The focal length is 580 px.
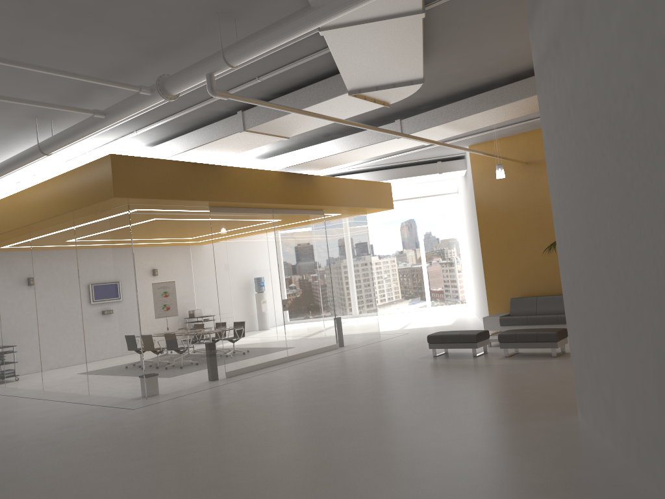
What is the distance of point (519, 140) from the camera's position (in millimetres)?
13290

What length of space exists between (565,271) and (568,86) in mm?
1836

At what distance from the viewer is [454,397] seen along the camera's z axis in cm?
732

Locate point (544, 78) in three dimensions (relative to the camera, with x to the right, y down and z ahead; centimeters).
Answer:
(209, -168, 567)

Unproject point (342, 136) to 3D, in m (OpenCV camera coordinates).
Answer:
(0.21, -2.30, 11.74)

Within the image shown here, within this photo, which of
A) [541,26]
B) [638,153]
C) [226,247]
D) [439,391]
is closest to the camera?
[638,153]

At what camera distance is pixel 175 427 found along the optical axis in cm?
736

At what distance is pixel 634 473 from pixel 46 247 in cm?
1100

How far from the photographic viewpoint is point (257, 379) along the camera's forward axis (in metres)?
10.3

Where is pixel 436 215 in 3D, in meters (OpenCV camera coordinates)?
(3.98, -1.31, 22.14)

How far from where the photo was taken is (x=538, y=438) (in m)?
5.31

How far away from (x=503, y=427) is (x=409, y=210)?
1687cm

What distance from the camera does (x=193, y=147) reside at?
9.79 meters

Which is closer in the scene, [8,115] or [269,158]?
[8,115]

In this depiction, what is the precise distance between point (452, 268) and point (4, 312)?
1498cm

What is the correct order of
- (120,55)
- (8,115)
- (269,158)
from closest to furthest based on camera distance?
(120,55) < (8,115) < (269,158)

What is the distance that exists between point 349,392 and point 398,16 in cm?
518

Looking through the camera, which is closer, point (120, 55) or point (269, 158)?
point (120, 55)

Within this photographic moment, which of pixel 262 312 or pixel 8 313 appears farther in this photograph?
pixel 8 313

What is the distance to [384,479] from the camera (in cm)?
472

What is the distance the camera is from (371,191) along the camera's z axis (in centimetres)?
1446

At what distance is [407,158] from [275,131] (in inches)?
245

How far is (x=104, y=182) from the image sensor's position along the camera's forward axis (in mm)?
9156
